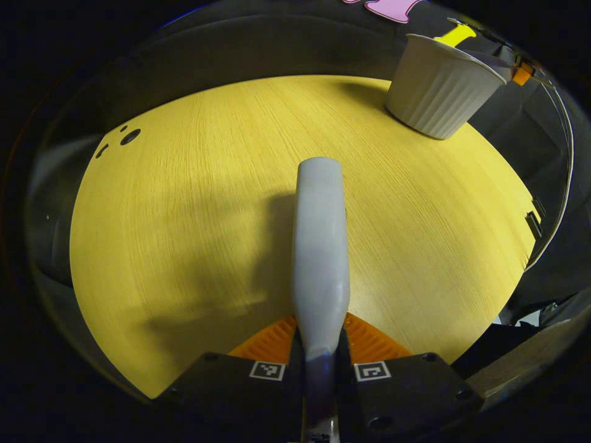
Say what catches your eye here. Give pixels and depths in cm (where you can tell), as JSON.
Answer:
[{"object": "yellow desktop", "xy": [186, 215], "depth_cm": 18.6}, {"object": "ribbed bin", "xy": [442, 86]}]

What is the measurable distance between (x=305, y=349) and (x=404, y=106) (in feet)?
1.316

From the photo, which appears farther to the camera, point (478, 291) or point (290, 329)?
point (478, 291)

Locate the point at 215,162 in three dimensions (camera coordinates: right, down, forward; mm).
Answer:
(-99, -80, 215)

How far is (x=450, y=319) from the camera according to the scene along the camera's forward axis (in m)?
0.148

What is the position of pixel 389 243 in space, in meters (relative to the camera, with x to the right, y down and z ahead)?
(0.096, 0.027, 0.185)

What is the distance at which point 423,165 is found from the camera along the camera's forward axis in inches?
9.30

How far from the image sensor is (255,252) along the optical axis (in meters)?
0.175

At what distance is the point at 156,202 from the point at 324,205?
0.198m

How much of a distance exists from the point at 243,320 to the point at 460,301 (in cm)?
24.3

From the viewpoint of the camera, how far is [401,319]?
15.3 centimetres

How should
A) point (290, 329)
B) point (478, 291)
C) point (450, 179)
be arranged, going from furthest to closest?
1. point (450, 179)
2. point (478, 291)
3. point (290, 329)

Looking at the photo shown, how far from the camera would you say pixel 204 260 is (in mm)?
169

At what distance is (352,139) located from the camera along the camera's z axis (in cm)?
24.5

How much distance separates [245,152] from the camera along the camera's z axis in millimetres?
222

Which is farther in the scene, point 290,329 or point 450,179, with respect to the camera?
point 450,179

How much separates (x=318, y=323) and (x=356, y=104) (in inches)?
15.10

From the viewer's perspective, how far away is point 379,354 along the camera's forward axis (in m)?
0.068
